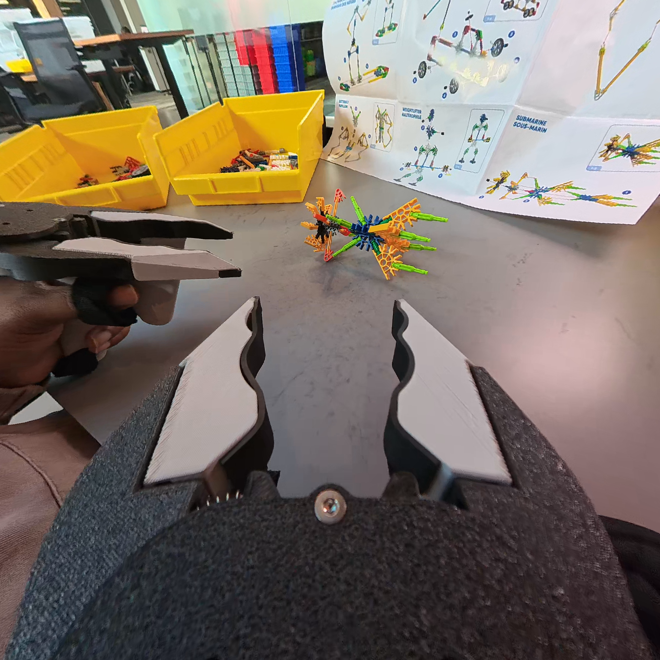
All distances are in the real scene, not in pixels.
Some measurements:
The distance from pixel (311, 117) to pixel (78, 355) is 45.1 centimeters.
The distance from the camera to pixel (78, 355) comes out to 22.3 centimeters.
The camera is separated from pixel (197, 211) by 45.3 centimeters.
